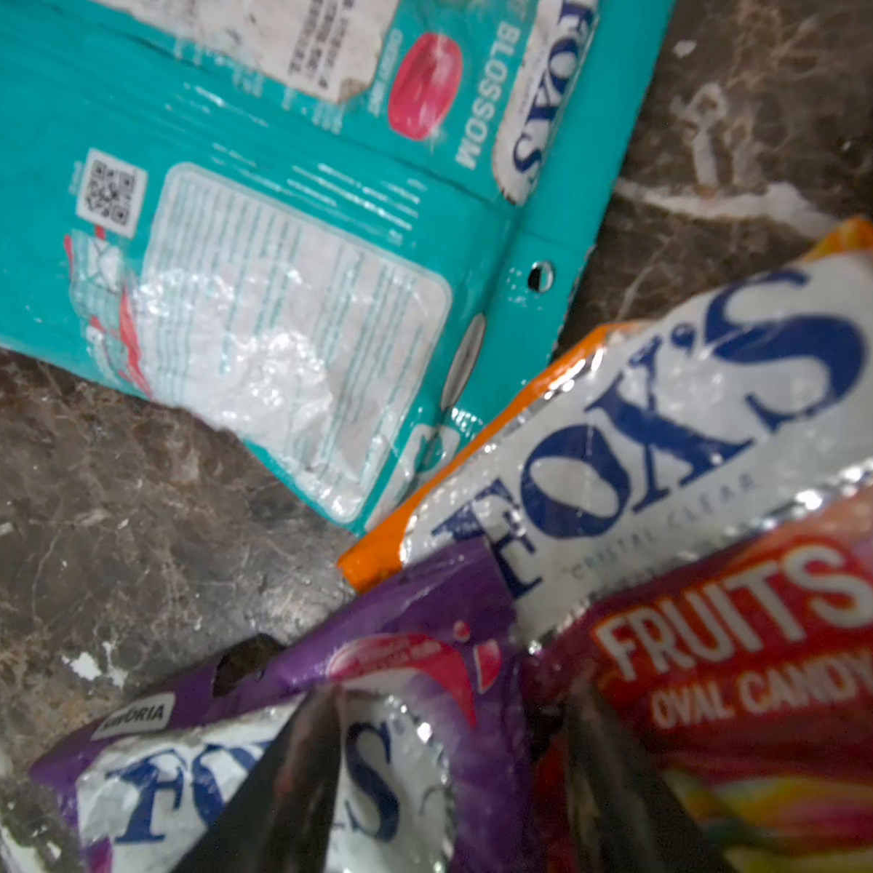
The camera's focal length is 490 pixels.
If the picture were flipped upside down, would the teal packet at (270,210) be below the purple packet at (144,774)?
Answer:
yes
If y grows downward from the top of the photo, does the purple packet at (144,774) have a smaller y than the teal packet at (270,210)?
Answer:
no
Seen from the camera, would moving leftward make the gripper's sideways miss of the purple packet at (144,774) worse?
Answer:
no
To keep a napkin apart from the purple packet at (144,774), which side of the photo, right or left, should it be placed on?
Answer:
right
